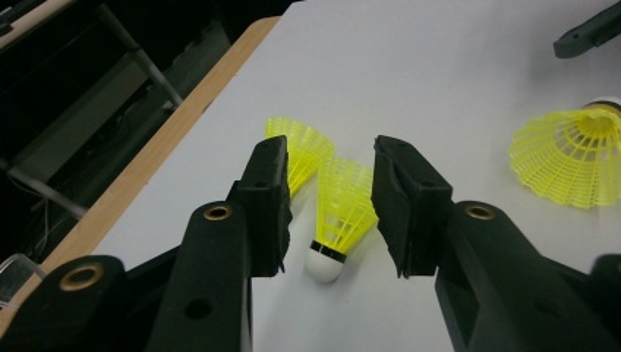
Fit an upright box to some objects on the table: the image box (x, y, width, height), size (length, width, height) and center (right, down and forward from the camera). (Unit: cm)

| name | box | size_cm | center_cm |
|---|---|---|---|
| yellow shuttlecock | [306, 157, 72, 125] | [6.7, 3.6, 5.7] | [2.2, 3.4, 21.5] |

